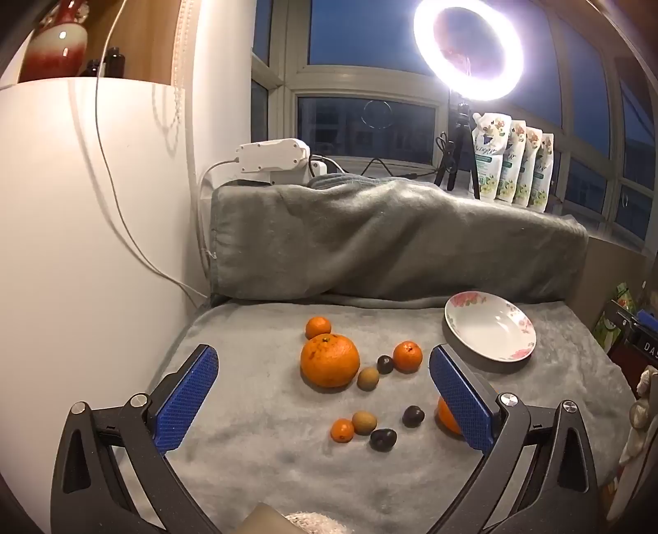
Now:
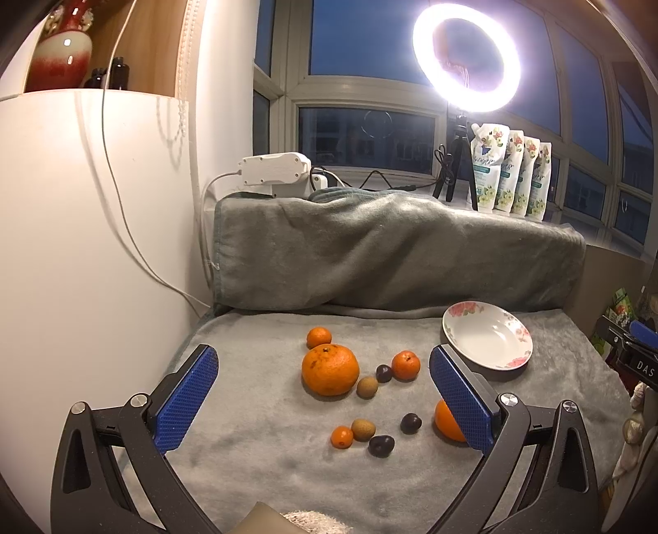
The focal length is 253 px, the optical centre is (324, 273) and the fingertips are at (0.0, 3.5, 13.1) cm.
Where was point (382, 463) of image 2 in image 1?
[384, 458]
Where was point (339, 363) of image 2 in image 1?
[339, 353]
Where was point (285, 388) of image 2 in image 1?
[283, 379]
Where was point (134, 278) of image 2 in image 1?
[129, 269]
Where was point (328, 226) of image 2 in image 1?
[328, 212]
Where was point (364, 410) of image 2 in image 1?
[364, 402]
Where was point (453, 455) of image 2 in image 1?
[456, 449]
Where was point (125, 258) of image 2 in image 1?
[120, 248]
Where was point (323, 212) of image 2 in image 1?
[322, 198]
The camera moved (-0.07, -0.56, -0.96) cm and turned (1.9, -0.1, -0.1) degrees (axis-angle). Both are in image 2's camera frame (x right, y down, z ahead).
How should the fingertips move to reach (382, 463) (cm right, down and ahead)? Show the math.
Match in image 1: (384, 458)
Lens distortion: too large to triangulate
Depth by eye ≈ 20.4 cm
Right of the camera ≈ 6.1 cm
Down from the camera ≈ 20.0 cm
Offset = (right, down, depth) − fingertips = (6.1, 20.0, 20.4) − (0.0, 3.5, 13.1) = (6.1, 16.5, 7.3) cm
Between the fingers? no
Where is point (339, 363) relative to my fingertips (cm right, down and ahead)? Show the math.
Match in image 1: (339, 353)
Lens distortion: small
With the camera's turn undone = (339, 353) rotated by (-1.9, 0.1, 0.1) degrees = (339, 362)
Parallax in y = 362 − 363 = -1 px, too small to triangulate
Depth by eye ≈ 28.7 cm
Right of the camera ≈ 1.8 cm
Down from the camera ≈ 10.7 cm
Offset = (right, down, depth) − fingertips = (1.8, 10.7, 28.7) − (0.0, 3.5, 13.1) = (1.8, 7.2, 15.6) cm
Between the fingers? no
